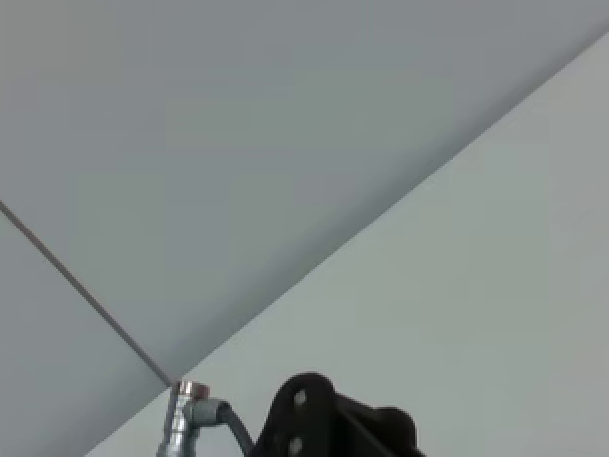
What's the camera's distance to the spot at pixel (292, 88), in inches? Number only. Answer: 28.1
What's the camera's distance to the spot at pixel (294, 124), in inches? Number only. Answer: 28.4
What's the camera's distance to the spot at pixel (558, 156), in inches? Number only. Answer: 27.7
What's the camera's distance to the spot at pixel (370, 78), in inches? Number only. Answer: 28.7
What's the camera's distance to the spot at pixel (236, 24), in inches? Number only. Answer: 27.0
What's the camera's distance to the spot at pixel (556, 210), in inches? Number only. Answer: 26.1
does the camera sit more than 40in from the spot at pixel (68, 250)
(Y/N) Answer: N.
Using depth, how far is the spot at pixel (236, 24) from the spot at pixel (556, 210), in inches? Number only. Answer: 8.1
